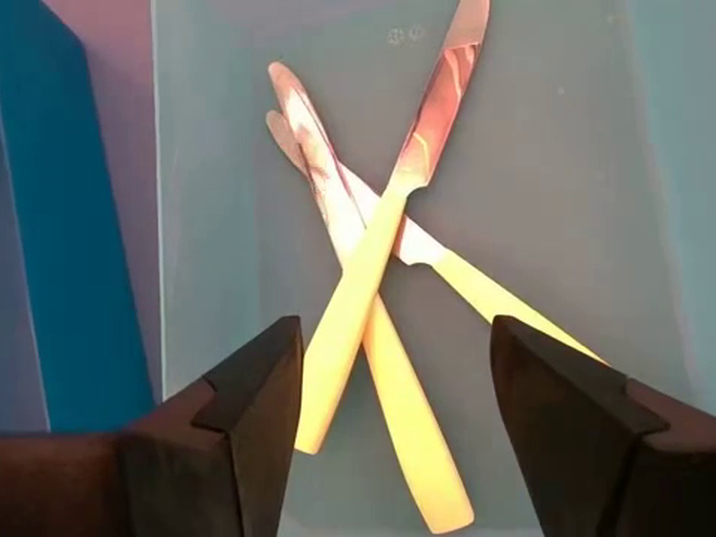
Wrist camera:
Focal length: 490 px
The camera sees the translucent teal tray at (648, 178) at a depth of 8 in.
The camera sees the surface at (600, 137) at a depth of 8 in.
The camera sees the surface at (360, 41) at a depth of 9 in.
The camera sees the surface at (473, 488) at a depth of 8 in.
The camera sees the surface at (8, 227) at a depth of 10 in.
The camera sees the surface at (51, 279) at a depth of 7 in.
